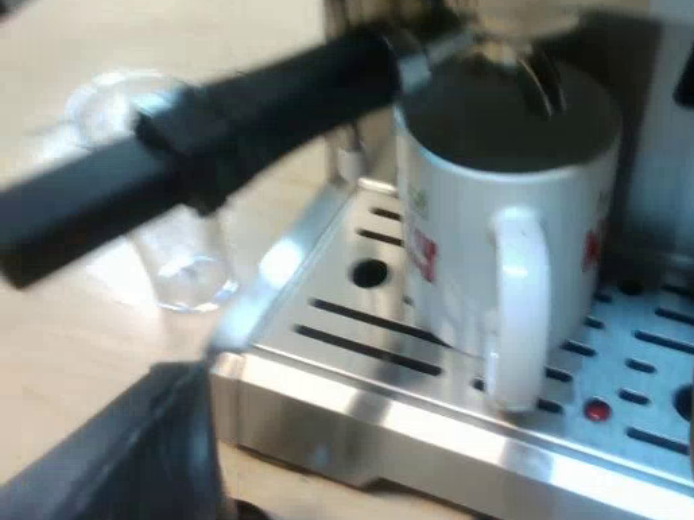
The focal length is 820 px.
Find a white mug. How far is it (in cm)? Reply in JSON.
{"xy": [504, 213], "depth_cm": 27.4}
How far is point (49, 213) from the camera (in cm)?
19.0
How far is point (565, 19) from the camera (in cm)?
24.2
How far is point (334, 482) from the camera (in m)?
0.35
